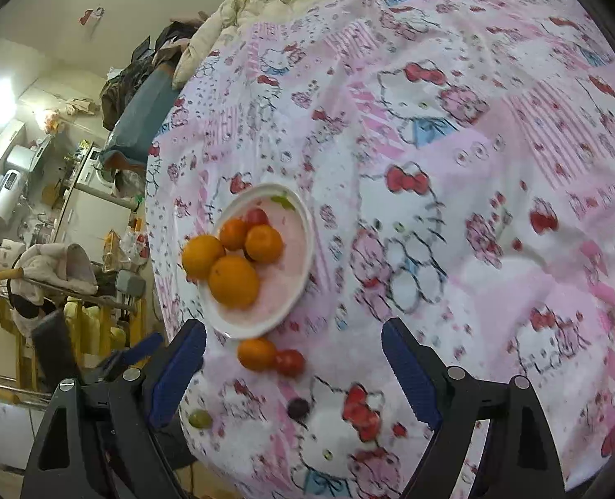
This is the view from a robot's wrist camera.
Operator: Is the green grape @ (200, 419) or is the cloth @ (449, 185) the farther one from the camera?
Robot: green grape
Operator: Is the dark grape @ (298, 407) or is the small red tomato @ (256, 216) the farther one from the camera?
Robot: small red tomato
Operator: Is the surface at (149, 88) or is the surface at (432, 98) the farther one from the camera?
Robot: surface at (149, 88)
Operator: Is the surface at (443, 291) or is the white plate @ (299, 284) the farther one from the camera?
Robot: white plate @ (299, 284)
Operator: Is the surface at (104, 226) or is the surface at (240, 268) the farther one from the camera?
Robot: surface at (104, 226)
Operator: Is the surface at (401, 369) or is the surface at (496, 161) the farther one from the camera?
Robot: surface at (496, 161)
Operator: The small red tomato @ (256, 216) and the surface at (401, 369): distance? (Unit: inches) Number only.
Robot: 10.4
